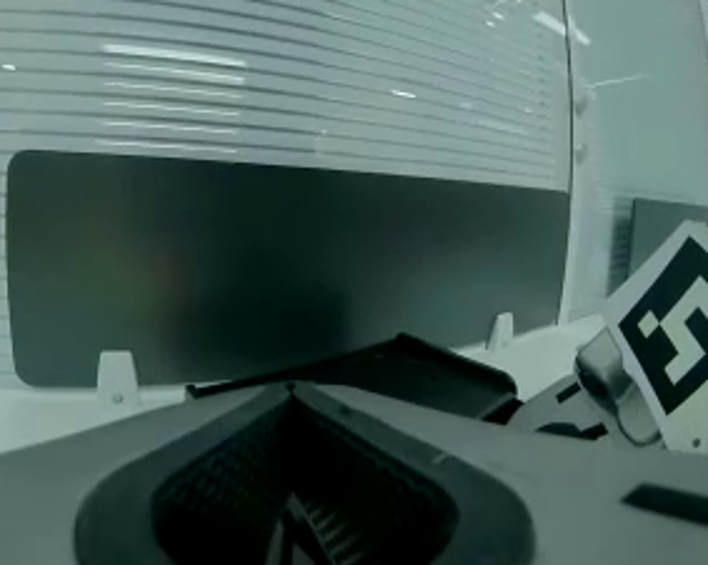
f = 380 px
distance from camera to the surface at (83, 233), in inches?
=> roughly 11.5 inches
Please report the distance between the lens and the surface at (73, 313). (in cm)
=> roughly 30.5 centimetres
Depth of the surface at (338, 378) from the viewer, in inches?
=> roughly 13.2 inches
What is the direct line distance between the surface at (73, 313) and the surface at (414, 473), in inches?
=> roughly 14.2 inches
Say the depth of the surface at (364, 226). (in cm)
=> roughly 43.5 centimetres
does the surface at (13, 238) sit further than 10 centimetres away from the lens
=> yes
